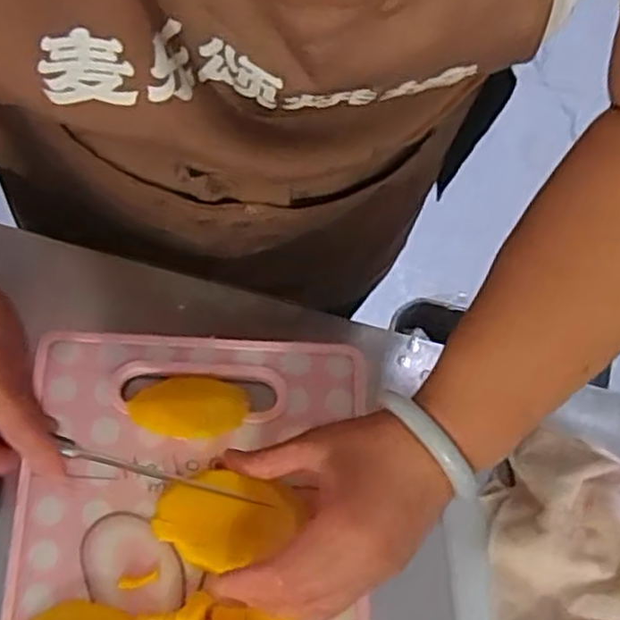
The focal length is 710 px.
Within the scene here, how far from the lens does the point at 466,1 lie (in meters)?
0.279

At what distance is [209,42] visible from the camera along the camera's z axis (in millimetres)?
313

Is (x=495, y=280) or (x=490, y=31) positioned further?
(x=495, y=280)

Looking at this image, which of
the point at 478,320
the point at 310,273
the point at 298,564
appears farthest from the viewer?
the point at 310,273

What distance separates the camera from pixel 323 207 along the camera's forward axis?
0.489 meters

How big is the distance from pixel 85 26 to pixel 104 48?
1.0 cm

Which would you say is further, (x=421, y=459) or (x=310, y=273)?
(x=310, y=273)

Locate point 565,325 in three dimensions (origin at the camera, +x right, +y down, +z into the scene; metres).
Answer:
(0.126, 0.010, 0.380)

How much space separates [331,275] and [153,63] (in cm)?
40.9

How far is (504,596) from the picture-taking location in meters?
0.459

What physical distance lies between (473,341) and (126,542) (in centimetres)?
24.1

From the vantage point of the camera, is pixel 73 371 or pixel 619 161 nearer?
pixel 619 161

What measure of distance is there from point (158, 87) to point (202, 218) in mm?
181

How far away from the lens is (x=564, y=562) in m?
0.434

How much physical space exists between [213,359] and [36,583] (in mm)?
185

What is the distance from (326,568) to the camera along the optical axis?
36.1cm

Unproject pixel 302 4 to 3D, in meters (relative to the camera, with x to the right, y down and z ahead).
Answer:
(-0.004, -0.100, 0.252)

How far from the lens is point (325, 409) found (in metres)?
0.481

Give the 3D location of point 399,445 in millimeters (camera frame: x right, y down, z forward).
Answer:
(47, 73, 381)

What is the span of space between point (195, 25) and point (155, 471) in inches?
10.55

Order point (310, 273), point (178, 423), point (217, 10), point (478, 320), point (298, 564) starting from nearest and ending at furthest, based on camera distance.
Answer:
point (217, 10), point (298, 564), point (478, 320), point (178, 423), point (310, 273)

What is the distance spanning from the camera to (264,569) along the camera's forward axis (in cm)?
35.9

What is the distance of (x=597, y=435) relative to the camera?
0.507m
